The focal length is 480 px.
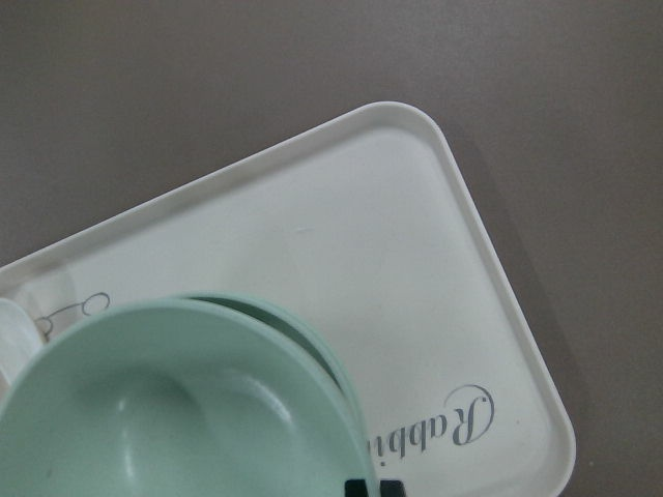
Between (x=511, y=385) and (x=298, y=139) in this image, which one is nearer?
(x=511, y=385)

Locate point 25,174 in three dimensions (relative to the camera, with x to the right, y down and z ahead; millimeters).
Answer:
(-200, -47, 311)

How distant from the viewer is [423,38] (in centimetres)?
27.1

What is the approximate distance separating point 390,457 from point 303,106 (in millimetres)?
201

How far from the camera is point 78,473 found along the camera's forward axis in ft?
0.653

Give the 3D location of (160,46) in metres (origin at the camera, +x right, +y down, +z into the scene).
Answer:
(-0.109, -0.127, 0.302)

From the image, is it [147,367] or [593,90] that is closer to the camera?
[147,367]

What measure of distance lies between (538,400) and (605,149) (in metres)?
0.133

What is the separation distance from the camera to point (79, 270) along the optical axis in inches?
11.64

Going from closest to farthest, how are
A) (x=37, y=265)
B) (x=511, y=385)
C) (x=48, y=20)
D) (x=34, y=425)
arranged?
(x=34, y=425) → (x=511, y=385) → (x=37, y=265) → (x=48, y=20)

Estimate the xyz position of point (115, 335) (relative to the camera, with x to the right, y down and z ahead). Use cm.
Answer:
(-8.9, 3.7, 19.6)

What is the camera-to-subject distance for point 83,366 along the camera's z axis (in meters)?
0.199

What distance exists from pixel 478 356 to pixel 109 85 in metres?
0.277

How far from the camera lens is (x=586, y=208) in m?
0.246

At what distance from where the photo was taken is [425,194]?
26.2cm

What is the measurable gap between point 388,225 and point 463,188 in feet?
0.144

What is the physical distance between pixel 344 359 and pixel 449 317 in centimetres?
6.1

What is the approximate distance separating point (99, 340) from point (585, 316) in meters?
0.228

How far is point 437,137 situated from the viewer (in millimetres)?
252

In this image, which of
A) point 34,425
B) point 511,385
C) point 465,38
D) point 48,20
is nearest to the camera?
point 34,425

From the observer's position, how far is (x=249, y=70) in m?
0.289

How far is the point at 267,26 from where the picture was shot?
290mm

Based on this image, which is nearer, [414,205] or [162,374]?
[162,374]
